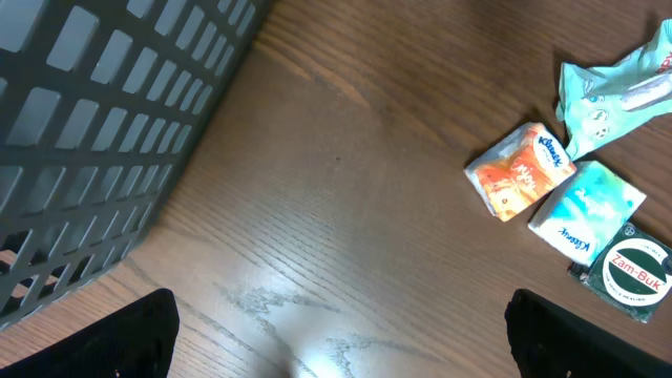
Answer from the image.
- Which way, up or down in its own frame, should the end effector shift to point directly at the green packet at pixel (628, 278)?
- Down
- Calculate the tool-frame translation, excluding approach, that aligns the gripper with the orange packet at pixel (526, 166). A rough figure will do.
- Right 0.15 meters; down 0.03 meters
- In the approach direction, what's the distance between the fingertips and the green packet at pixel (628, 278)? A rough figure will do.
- Approximately 0.15 meters
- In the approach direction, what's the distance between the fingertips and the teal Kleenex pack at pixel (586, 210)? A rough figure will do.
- Approximately 0.17 meters
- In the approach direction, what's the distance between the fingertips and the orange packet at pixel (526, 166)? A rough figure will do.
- Approximately 0.18 meters
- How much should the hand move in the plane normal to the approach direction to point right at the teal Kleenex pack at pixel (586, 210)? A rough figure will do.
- Right 0.20 meters; down 0.06 meters
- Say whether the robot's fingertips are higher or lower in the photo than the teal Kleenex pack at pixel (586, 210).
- Lower
